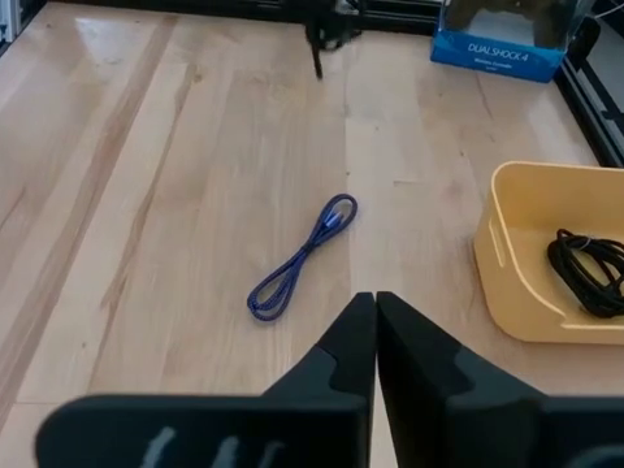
The depth of the spot at (164, 77) is 20.5 inches.
In camera coordinates, the spot at (407, 300) has a depth of 13.9 inches.
As for the spot at (494, 126) and the spot at (555, 183), the farther away is the spot at (494, 126).
The spot at (477, 159) appears at a camera distance of 18.4 inches.
